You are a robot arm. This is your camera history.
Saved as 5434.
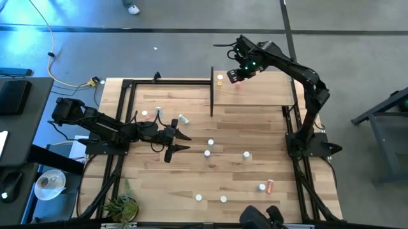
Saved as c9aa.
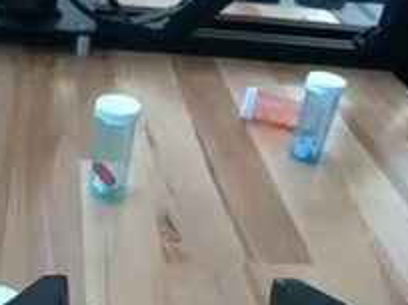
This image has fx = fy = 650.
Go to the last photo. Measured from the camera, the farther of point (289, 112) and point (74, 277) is point (289, 112).
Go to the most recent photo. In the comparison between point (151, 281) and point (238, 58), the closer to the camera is point (151, 281).
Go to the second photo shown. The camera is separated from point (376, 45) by twenty-six inches.
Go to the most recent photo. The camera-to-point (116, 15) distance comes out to twenty-four inches.
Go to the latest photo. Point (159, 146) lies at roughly eighteen inches from the camera.
